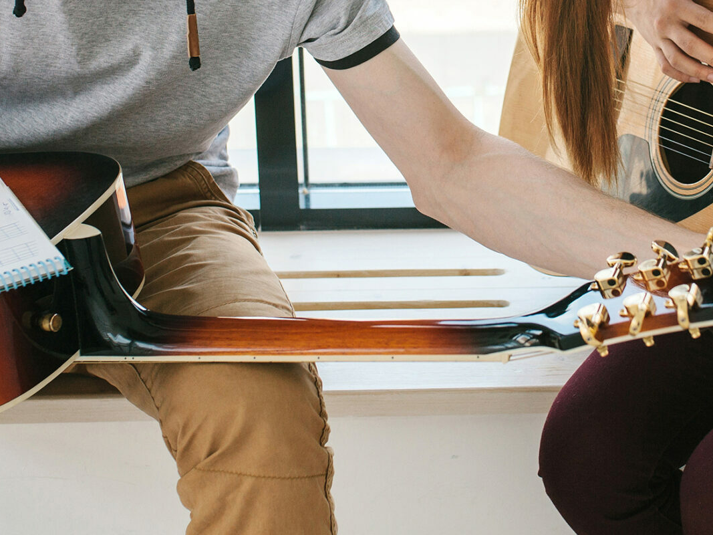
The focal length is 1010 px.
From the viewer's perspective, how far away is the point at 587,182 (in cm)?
128

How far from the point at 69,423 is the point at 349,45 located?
626 mm

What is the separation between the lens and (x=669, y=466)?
1.10 meters

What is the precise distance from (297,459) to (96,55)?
57 centimetres

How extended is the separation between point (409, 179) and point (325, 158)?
77 centimetres

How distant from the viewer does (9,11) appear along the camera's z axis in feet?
4.05

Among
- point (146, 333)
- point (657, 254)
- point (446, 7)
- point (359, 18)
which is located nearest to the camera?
point (657, 254)

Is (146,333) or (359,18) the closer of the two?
(146,333)

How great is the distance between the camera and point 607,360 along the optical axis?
3.80 ft

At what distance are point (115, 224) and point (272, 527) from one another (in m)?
0.36

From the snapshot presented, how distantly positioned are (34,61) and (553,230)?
65cm

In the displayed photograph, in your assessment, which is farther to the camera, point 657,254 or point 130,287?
point 130,287

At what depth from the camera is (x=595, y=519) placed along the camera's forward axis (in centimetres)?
110

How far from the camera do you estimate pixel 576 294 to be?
2.81 ft

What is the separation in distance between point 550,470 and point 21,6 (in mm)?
794

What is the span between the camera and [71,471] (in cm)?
145

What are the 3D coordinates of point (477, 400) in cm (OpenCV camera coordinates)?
(16, 17, 129)

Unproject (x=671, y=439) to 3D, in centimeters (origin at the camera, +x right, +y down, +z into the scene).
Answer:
(35, 19, 108)

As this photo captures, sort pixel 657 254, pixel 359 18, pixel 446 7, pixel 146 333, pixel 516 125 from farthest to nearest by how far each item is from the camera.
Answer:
1. pixel 446 7
2. pixel 516 125
3. pixel 359 18
4. pixel 146 333
5. pixel 657 254

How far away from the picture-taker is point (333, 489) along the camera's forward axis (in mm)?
1418

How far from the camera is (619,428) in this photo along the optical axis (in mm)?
1077

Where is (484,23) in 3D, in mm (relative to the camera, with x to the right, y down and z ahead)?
(242, -459, 1882)
